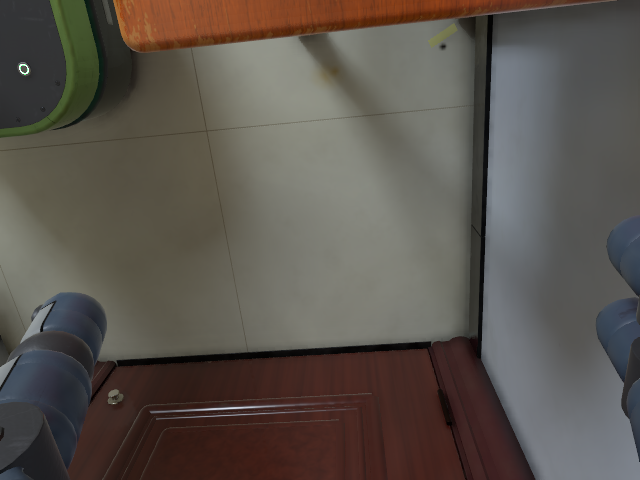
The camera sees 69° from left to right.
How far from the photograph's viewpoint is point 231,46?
0.98 meters

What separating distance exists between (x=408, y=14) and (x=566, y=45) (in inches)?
17.26

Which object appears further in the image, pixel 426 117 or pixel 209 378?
pixel 209 378

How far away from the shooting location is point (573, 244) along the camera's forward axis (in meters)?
0.61

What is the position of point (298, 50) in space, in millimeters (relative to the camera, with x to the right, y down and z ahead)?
(-45, -394, 977)

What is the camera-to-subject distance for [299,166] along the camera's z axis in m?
1.07

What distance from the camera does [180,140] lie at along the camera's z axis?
3.469 feet

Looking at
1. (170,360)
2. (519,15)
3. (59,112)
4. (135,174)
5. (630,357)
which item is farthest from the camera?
(170,360)

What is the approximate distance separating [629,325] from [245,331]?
3.881ft

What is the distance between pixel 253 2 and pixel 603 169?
448 mm

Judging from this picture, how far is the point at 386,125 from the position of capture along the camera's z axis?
1.03 m

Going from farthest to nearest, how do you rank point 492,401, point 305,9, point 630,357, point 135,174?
1. point 135,174
2. point 492,401
3. point 305,9
4. point 630,357

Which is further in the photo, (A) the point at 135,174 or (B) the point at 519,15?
(A) the point at 135,174

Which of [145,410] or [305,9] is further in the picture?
[145,410]

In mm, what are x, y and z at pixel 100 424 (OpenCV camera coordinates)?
(-504, 423, 1078)

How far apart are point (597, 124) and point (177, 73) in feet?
2.65

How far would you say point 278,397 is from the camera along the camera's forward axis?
3.620 feet

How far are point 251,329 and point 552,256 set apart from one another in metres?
0.79

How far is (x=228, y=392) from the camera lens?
113.8 cm

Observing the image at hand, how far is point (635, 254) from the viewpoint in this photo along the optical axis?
0.10 meters

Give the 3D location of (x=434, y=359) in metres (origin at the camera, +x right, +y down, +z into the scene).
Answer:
(0.288, 0.301, 1.183)

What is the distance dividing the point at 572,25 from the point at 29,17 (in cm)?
78.5

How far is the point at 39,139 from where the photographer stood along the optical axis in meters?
1.07
